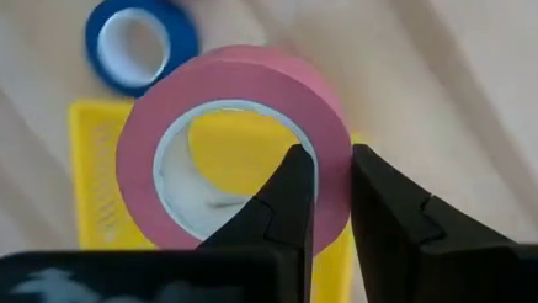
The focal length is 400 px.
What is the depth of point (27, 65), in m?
0.266
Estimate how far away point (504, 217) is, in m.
0.239
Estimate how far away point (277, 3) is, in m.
0.229
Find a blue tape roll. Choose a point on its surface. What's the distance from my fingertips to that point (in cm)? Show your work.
Where the fingertips would meet: at (339, 170), depth ≈ 10.9 cm
Blue tape roll: at (144, 8), depth ≈ 22.0 cm
Forward = object depth − fingertip depth = 22.0 − 10.9 = 11.1 cm
Right of the fingertips ≈ -9.6 cm
Down from the fingertips ≈ -7.1 cm
Total distance = √(forward² + right² + down²) = √(11.1² + (-9.6)² + (-7.1)²) = 16.3 cm
